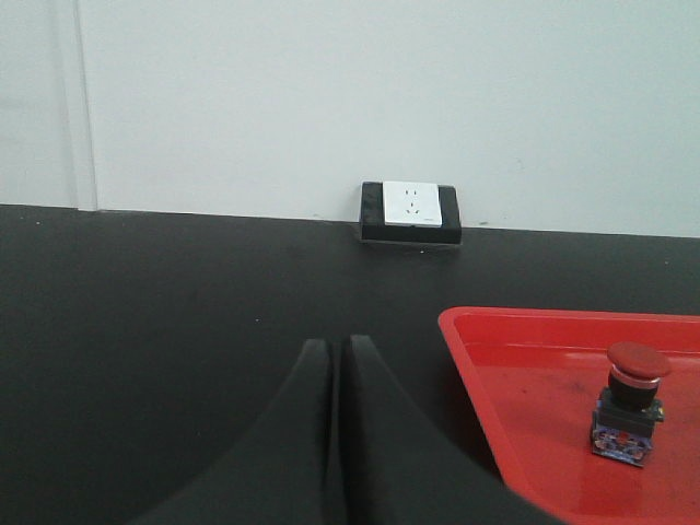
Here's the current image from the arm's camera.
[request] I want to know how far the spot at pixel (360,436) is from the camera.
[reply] Around 8.6 centimetres.
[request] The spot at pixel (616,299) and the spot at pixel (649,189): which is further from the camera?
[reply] The spot at pixel (649,189).
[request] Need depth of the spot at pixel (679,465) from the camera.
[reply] 38.1 centimetres or so.
